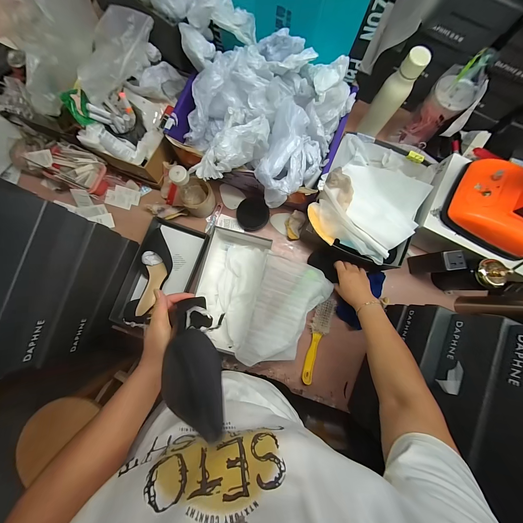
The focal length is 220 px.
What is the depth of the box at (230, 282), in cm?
58.8
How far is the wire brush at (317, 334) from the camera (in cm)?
59.3
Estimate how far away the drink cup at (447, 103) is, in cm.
55.1
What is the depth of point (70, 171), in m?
0.574
